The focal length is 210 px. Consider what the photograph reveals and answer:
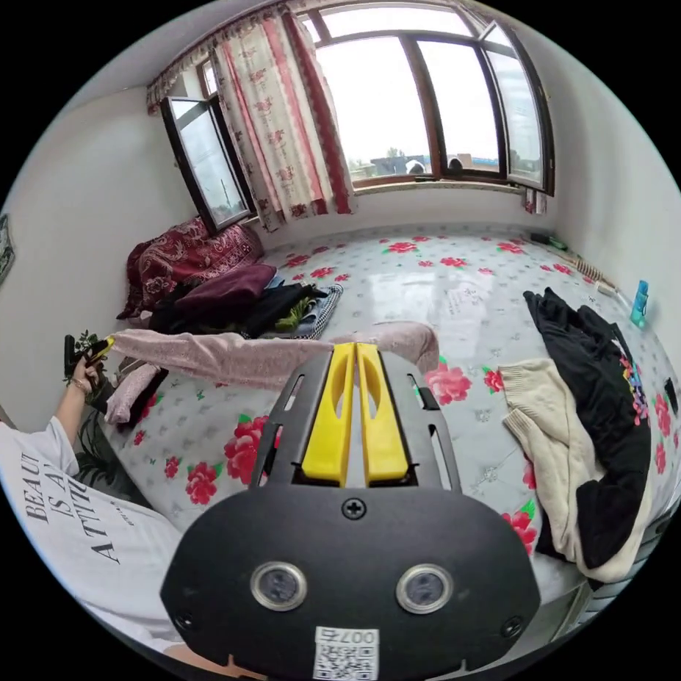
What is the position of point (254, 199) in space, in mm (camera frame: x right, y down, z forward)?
(-667, -1089, 1311)

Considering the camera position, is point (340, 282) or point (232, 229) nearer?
point (340, 282)

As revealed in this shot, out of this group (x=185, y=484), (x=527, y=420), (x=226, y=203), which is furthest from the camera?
(x=226, y=203)

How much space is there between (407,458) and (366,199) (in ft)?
5.307

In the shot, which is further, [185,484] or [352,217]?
[352,217]

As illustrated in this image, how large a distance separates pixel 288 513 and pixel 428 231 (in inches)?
64.01

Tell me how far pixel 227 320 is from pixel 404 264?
852 millimetres

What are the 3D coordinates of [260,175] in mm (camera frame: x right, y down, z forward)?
(-601, -1228, 1192)

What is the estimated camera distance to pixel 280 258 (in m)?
1.507

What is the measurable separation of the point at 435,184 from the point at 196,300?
1.551 metres

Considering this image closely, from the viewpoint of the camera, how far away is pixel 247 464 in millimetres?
427

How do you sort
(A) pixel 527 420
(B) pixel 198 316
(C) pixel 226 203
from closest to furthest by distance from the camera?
(A) pixel 527 420 → (B) pixel 198 316 → (C) pixel 226 203

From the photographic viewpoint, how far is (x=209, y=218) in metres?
1.237

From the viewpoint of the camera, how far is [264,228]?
146.5cm

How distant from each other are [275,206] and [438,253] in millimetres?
1224

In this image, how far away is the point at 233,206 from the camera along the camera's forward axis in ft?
4.823

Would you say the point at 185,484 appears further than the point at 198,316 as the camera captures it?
No

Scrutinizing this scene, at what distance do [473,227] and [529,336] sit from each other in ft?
3.778

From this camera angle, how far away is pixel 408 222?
135.4cm

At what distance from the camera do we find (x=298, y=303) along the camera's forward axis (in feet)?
2.033

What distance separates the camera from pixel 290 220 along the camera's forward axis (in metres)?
1.439

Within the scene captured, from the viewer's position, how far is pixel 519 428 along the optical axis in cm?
31.8

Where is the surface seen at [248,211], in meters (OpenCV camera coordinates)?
(-0.858, -1.204, 1.611)
